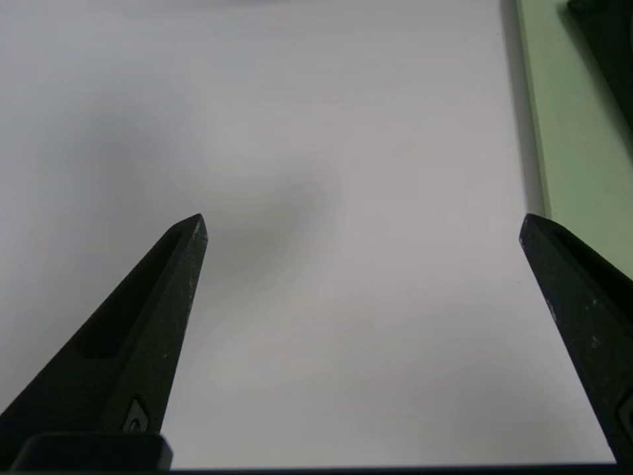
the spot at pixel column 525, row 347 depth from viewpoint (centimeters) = 25.9
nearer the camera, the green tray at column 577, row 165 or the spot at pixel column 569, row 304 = spot at pixel column 569, row 304
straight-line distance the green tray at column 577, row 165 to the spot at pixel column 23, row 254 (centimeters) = 37.6
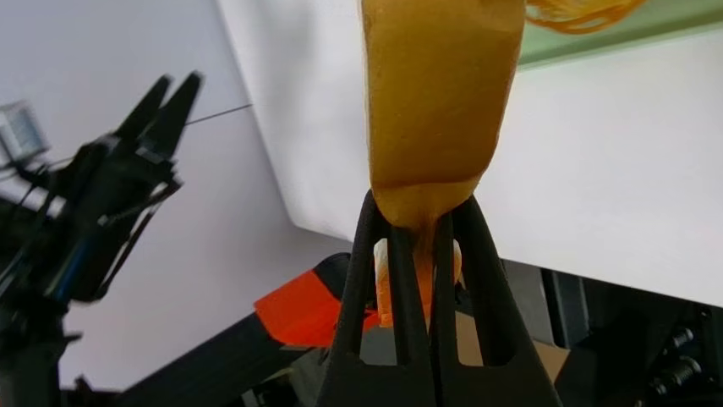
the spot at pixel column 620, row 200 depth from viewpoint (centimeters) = 32.0
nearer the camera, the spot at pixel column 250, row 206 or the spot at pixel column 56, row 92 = spot at pixel column 56, row 92
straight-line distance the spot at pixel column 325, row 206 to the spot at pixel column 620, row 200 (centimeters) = 45.2
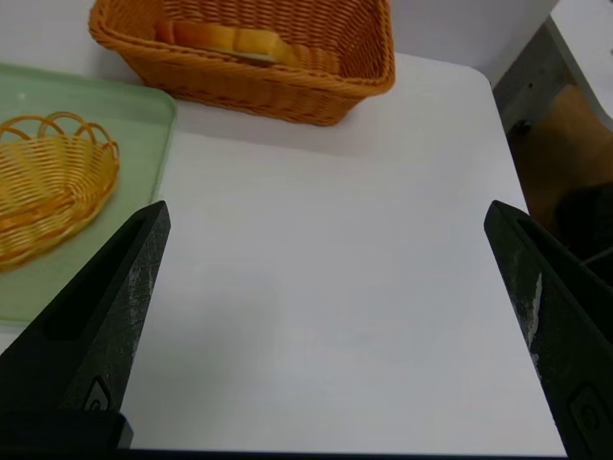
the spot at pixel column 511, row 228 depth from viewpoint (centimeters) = 10.6
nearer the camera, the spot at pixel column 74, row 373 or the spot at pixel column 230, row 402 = spot at pixel column 74, row 373
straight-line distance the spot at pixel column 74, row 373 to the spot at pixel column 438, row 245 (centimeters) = 40.4
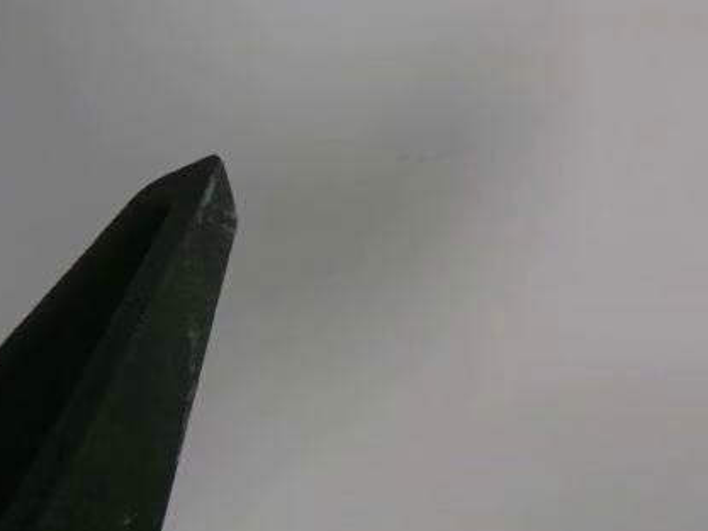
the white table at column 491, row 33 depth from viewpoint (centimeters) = 27.9
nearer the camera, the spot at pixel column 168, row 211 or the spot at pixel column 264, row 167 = spot at pixel column 168, row 211
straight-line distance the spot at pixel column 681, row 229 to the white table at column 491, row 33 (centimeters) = 7.0
